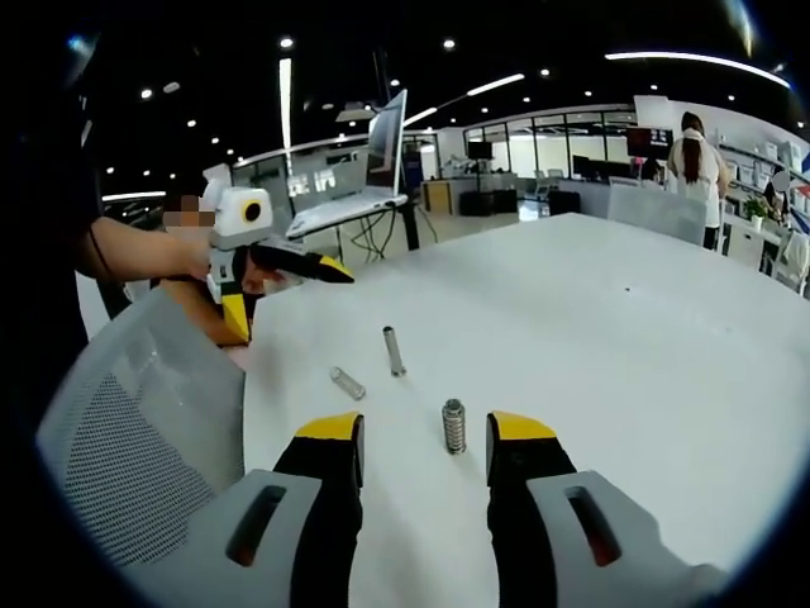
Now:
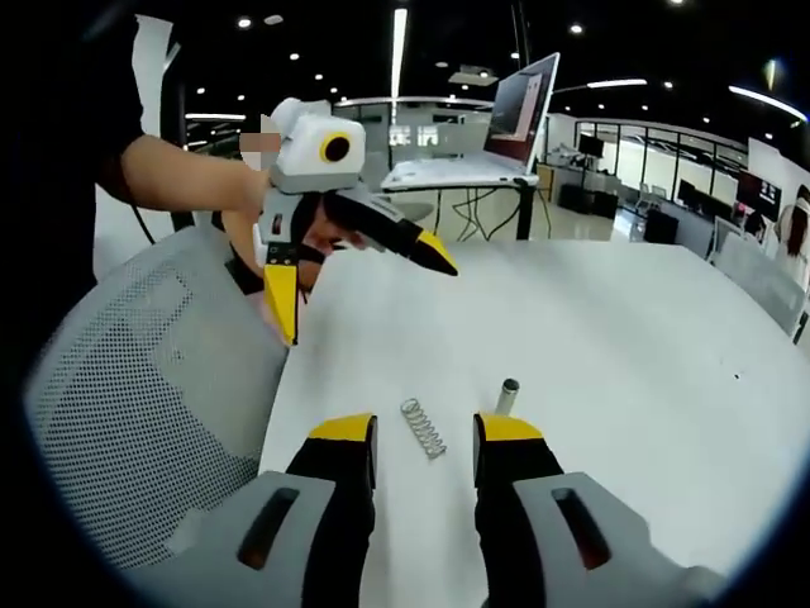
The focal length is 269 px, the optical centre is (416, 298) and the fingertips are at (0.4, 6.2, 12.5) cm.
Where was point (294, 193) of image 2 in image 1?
[229, 249]
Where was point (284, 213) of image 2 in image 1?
[225, 264]
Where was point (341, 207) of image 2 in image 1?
[260, 255]
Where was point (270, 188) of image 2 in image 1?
[211, 248]
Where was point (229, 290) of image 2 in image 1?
[192, 331]
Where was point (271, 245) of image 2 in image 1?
[222, 285]
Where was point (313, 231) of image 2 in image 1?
[247, 277]
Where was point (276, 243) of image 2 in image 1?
[226, 283]
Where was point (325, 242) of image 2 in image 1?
[257, 285]
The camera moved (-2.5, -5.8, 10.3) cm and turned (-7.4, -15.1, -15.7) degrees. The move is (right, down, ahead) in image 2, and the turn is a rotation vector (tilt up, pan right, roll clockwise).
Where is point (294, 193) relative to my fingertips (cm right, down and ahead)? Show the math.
In image 1: (229, 249)
Lens distortion: too large to triangulate
Depth by eye ≈ 18.9 cm
Right of the camera ≈ -9.9 cm
Down from the camera ≈ -8.5 cm
Offset = (right, down, depth) − fingertips = (-9.9, -8.5, 18.9) − (0.4, 6.2, 12.5) = (-10.3, -14.7, 6.4) cm
Between the fingers? no
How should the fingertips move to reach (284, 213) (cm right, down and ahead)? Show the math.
In image 1: (225, 264)
Lens distortion: too large to triangulate
Depth by eye ≈ 17.4 cm
Right of the camera ≈ -9.8 cm
Down from the camera ≈ -6.2 cm
Offset = (right, down, depth) − fingertips = (-9.8, -6.2, 17.4) − (0.4, 6.2, 12.5) = (-10.2, -12.4, 4.9) cm
Between the fingers? no
